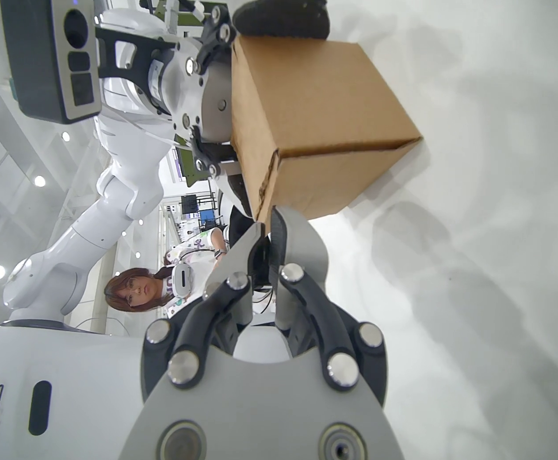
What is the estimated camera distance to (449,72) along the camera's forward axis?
0.280 feet

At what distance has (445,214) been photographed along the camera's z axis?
10.4cm

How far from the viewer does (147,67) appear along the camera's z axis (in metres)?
0.16

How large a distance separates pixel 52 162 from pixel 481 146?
20.784 feet

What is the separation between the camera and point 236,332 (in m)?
0.09

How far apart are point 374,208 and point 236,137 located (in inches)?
4.43

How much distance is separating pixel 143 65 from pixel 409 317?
280mm

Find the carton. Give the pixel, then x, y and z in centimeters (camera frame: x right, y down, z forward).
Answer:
[314,122], at (1.6, -4.9, 9.3)

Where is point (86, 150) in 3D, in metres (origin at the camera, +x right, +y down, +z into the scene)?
(-4.871, -1.996, 4.843)

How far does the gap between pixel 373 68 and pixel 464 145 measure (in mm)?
73

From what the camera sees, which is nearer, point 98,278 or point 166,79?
point 166,79

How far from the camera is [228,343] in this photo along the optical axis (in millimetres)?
80

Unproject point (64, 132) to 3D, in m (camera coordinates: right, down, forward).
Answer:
(-4.831, -2.183, 4.159)

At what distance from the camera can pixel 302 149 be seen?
88 mm

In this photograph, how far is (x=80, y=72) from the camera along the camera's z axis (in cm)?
9.9

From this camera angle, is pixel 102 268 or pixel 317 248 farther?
pixel 102 268

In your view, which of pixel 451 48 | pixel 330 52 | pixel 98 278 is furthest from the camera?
pixel 98 278

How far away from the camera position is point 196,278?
990 mm
